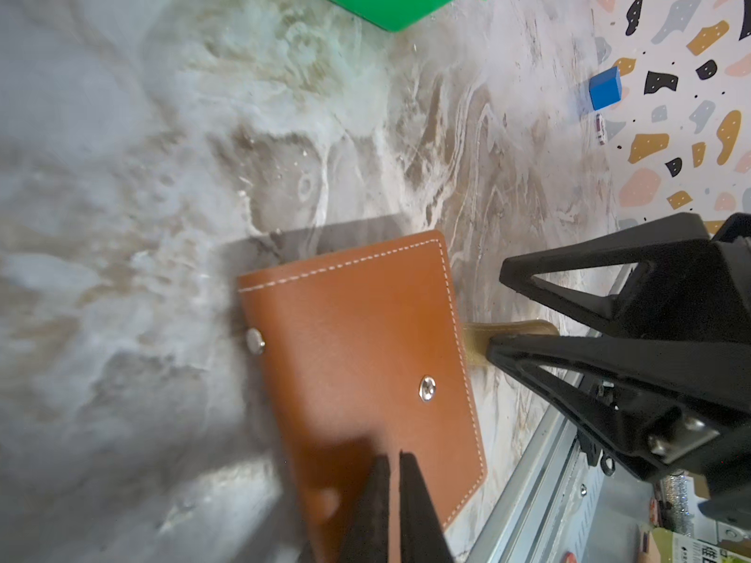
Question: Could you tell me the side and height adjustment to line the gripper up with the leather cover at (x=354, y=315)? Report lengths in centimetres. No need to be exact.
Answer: Shift 1 cm left and 4 cm up.

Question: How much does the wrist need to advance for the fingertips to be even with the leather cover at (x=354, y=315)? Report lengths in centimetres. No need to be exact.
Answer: 2 cm or so.

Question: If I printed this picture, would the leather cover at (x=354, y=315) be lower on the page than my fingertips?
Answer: No.

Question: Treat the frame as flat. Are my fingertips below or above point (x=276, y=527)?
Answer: In the frame, the fingertips are above point (x=276, y=527).

